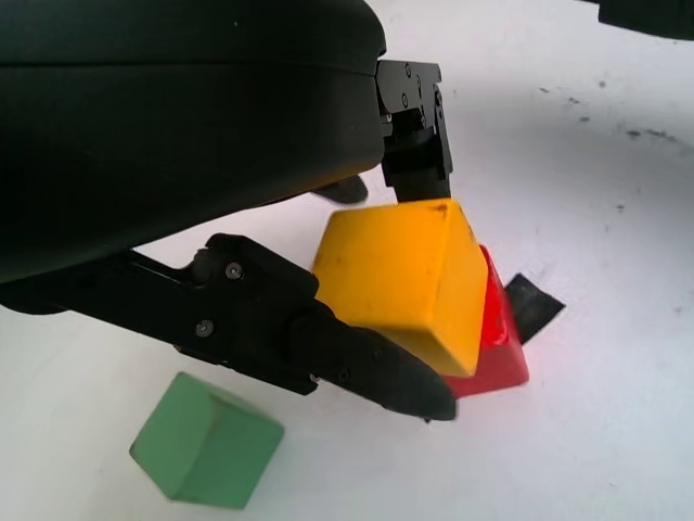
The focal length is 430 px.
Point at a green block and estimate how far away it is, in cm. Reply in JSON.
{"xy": [206, 445], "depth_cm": 19.8}
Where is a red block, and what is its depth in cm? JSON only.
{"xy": [502, 368], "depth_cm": 18.2}
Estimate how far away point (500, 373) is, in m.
0.186
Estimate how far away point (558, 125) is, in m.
0.260
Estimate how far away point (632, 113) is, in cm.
24.2
